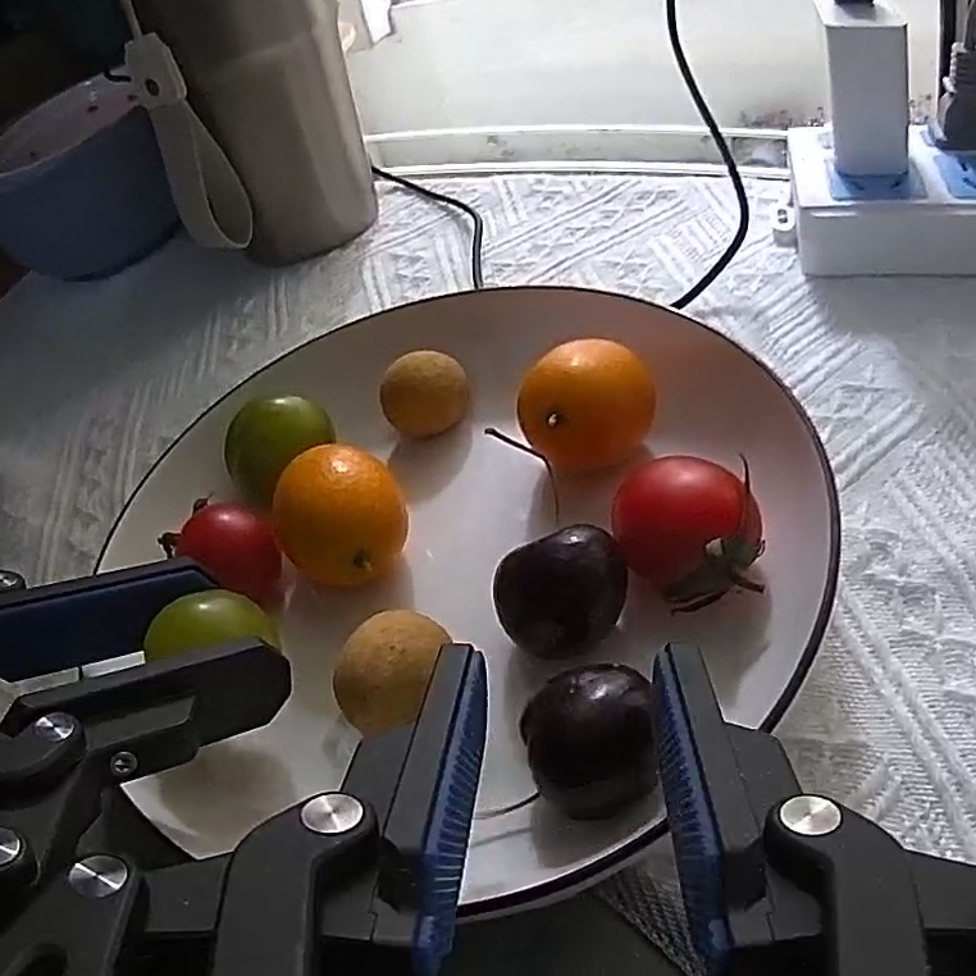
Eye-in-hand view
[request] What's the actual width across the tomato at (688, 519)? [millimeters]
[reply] 29 millimeters
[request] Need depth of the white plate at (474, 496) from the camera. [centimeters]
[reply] It's roughly 20.6 centimeters from the lens.
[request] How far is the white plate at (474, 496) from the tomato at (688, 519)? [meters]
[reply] Looks like 0.070 meters.
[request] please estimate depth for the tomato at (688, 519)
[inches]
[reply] The tomato at (688, 519) sits about 6.1 inches away.
